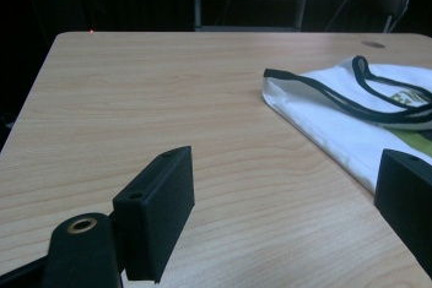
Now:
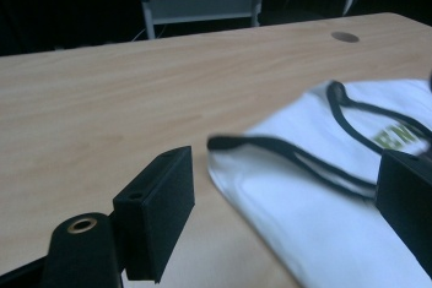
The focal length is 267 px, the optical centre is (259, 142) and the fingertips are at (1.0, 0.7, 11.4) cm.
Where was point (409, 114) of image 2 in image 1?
[419, 85]
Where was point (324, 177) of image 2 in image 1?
[346, 105]
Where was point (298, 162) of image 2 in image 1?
[327, 95]
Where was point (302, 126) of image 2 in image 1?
[332, 80]
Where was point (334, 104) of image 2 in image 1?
[358, 73]
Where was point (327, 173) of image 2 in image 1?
[347, 104]
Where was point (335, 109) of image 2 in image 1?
[359, 76]
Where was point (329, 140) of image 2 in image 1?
[352, 91]
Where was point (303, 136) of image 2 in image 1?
[332, 86]
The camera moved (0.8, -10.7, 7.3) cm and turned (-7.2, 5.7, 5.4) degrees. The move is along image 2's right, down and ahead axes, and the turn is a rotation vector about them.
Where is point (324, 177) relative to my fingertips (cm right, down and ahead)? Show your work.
Match in image 1: (346, 105)
Lens distortion: small
Without the rotation = (346, 105) rotated by (7.2, -5.7, -5.4) degrees = (314, 65)
Parallax in y = 65 - 177 = -112 px
Pixels from centre = 65 - 142 = -77 px
Depth = (focal length * move down - pixels from centre * move ahead) / parallax = (267 * (-10.7) - (-77) * 7.3) / (-112) = (-2856.9 - (-562.1)) / (-112) = -2294.8 / (-112) = 20.5 cm
Right of the camera = (x - centre x) * depth / focal length = (324 - 259) * 20.5 / 267 = 5.0 cm
Down from the camera = (y - centre y) * depth / focal length = (177 - 142) * 20.5 / 267 = 2.7 cm
From the fingertips = (right, down, depth) - fingertips = (5.0, 2.7, 20.5) - (1.0, 0.7, 11.4) = (4.0, 2.0, 9.1) cm
Would closing now pinch that exact spot? no
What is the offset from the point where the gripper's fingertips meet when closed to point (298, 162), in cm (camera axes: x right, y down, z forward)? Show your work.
Match in image 1: (327, 95)
Lens distortion: small
Without the rotation = (327, 95) rotated by (7.2, -5.7, -5.4) degrees = (295, 56)
Parallax in y = 56 - 162 = -106 px
Pixels from centre = 56 - 142 = -86 px
Depth = (focal length * move down - pixels from centre * move ahead) / parallax = (267 * (-10.7) - (-86) * 7.3) / (-106) = (-2856.9 - (-627.8)) / (-106) = -2229.1 / (-106) = 21.0 cm
Right of the camera = (x - centre x) * depth / focal length = (298 - 259) * 21.0 / 267 = 3.1 cm
Down from the camera = (y - centre y) * depth / focal length = (162 - 142) * 21.0 / 267 = 1.6 cm
From the fingertips = (right, down, depth) - fingertips = (3.1, 1.6, 21.0) - (1.0, 0.7, 11.4) = (2.1, 0.9, 9.6) cm
Would closing now pinch that exact spot? no
